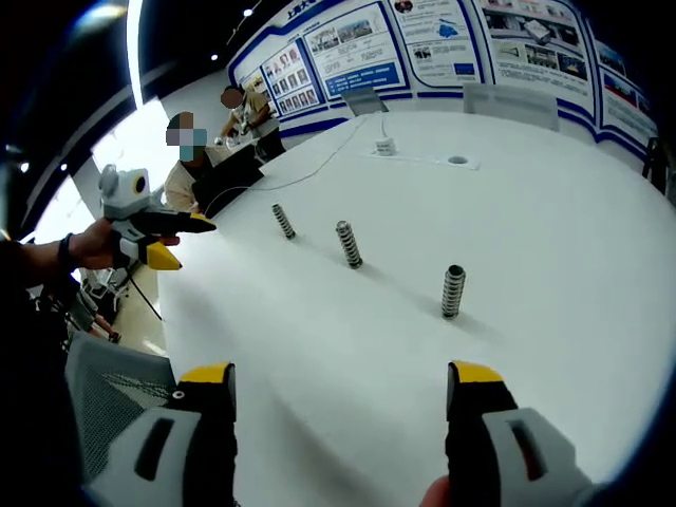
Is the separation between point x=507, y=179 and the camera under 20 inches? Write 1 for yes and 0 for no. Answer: 1
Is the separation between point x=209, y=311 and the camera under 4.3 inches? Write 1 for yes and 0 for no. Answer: 0
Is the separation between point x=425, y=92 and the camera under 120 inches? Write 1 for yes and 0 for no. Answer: 1
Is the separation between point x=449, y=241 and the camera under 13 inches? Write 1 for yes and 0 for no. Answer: 1
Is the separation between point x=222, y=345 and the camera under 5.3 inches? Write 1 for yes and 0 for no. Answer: 0
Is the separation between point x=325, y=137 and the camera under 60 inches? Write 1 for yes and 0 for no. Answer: 1
